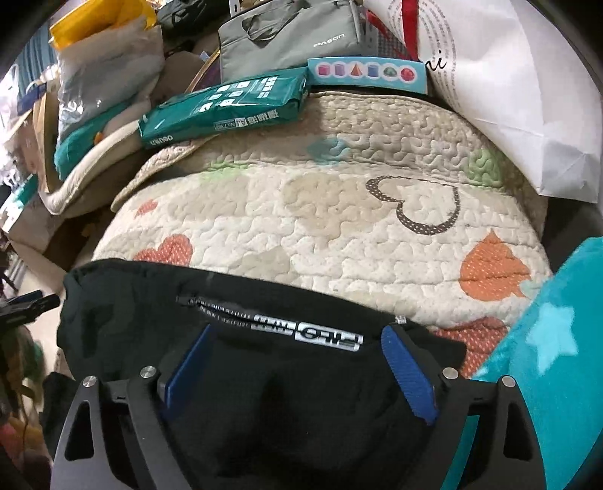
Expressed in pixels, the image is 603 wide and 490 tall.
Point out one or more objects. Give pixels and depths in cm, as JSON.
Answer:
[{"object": "zipped pocket", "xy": [200, 300], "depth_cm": 17.6}, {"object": "quilted cover", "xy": [320, 226], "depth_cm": 23.2}, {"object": "white printed logo strip", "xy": [324, 334], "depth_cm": 15.2}]

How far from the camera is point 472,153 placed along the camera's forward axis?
0.817ft

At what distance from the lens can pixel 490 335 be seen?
135 mm

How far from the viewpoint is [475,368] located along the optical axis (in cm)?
12.8

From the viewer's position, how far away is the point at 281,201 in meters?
0.262

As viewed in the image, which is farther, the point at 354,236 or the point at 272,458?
the point at 354,236

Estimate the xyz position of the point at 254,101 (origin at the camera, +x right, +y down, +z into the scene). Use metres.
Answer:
(-0.063, -0.224, 0.271)

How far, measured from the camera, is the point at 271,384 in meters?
0.134

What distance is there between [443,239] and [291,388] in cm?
19.6

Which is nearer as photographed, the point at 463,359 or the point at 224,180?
the point at 463,359

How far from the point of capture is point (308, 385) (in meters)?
0.131

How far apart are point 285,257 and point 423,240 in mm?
137

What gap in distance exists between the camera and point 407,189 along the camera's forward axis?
247 millimetres

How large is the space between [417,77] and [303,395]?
43.3 cm

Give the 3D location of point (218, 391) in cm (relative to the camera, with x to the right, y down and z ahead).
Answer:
(-5.3, 8.8, 13.0)

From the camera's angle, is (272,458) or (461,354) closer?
(272,458)

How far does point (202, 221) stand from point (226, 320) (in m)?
0.145

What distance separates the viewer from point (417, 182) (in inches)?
10.00
